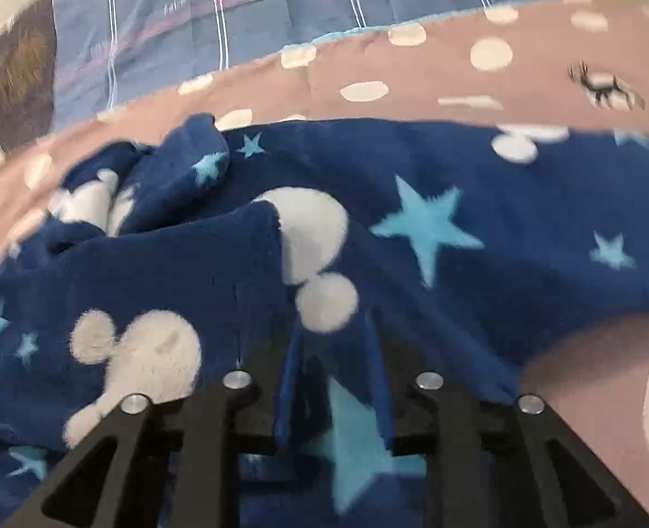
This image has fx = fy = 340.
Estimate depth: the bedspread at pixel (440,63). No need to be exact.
0.41m
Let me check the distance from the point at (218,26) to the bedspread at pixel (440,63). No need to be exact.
0.49m
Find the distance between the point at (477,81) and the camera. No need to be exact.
0.36m
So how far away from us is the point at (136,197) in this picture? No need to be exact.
0.21m
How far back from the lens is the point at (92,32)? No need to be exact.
0.58m
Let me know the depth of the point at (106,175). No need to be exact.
0.25m
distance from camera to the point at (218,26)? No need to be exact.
0.58m
